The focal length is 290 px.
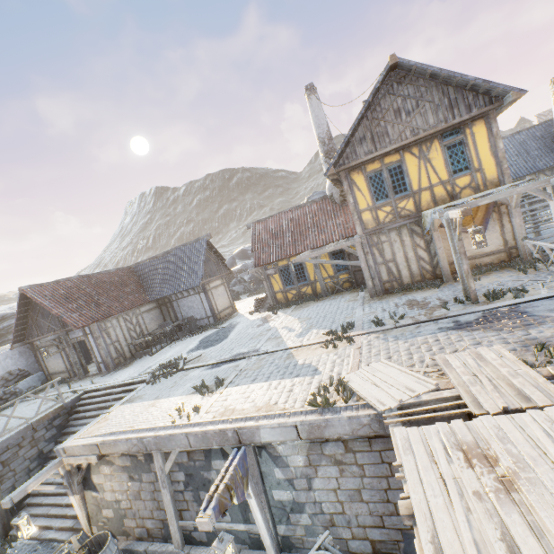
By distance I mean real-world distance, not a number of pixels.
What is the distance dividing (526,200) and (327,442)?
15147 millimetres

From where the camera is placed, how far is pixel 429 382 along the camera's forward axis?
214 inches

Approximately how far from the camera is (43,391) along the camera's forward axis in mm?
16931

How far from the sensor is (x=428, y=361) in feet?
21.8

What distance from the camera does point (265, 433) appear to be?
6.18 meters

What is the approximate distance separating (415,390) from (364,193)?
371 inches

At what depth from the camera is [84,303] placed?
16.7 metres

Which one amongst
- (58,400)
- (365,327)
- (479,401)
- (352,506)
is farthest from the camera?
(58,400)

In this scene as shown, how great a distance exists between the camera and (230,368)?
1048 cm

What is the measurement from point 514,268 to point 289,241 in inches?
421

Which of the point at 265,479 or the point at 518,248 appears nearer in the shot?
the point at 265,479

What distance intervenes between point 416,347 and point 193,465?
6451mm

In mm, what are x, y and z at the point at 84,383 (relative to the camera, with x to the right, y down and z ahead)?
(-10365, 5781, 15333)

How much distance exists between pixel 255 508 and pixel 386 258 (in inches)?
414

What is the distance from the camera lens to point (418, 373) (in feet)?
20.7

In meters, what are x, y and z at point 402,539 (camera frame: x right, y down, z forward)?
(2.42, 5.06, 5.48)

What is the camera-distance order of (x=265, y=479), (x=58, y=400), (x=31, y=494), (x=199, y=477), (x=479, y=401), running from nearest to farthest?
(x=479, y=401)
(x=265, y=479)
(x=199, y=477)
(x=31, y=494)
(x=58, y=400)

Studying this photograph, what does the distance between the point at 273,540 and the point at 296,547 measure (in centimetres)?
55

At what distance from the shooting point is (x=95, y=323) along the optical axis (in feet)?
52.3

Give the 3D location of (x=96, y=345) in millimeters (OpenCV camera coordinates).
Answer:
(-10099, 3836, 15943)

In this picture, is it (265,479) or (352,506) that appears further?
(265,479)

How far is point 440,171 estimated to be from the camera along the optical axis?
11.7m
